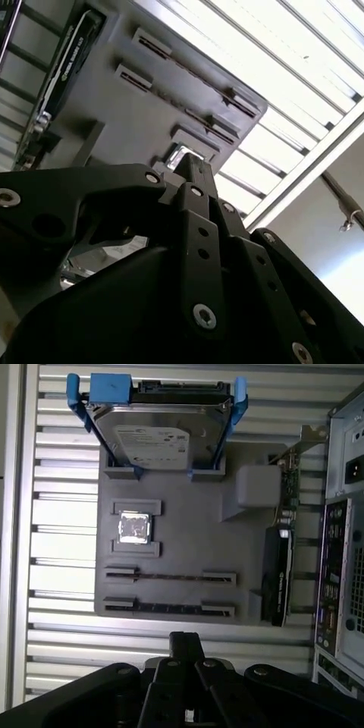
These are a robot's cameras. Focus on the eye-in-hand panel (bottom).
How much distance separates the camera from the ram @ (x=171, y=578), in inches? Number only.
13.4
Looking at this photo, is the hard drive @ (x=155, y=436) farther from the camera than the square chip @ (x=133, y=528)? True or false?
False.
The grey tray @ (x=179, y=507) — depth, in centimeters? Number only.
34.2
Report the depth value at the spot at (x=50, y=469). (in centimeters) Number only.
34.5
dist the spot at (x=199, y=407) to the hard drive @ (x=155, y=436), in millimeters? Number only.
55
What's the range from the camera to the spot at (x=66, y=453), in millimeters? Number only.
346
